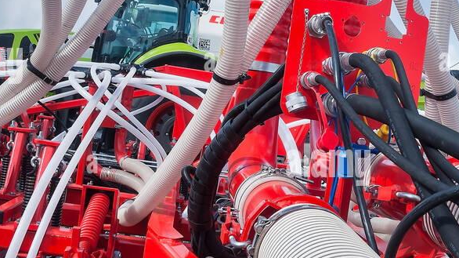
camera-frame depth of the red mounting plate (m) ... 1.57
